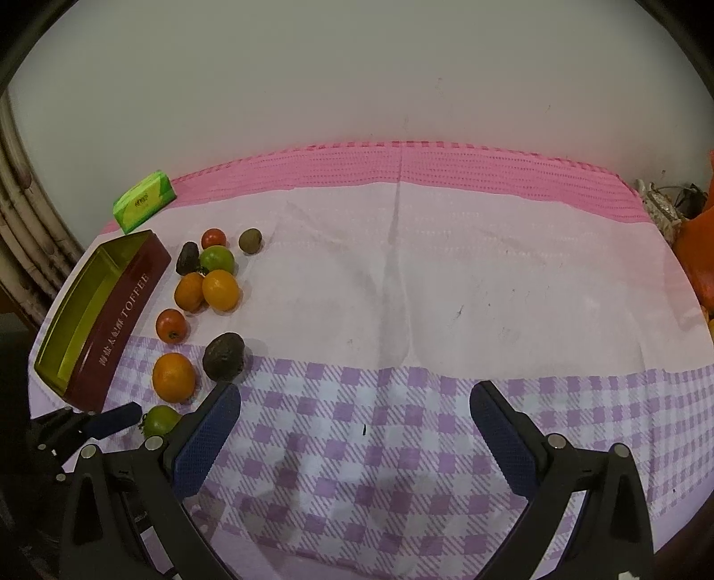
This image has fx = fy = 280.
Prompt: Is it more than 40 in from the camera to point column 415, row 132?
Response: No

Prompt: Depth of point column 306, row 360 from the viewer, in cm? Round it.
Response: Approx. 19 cm

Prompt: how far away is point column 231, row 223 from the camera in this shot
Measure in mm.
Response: Approx. 321 mm

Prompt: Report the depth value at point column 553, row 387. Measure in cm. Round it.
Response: Approx. 15 cm

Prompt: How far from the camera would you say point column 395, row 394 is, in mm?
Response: Approx. 160 mm

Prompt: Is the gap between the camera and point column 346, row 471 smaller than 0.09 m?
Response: No

